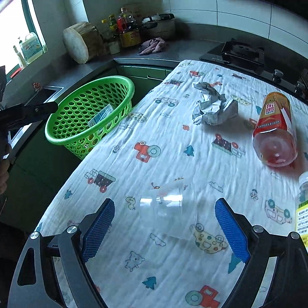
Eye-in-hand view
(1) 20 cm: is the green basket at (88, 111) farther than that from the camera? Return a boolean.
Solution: True
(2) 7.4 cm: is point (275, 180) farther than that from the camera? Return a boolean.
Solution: True
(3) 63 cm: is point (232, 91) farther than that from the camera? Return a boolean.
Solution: False
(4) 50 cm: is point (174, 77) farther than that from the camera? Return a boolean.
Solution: False
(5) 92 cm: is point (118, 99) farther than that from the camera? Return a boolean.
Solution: False
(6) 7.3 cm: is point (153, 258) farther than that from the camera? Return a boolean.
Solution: True
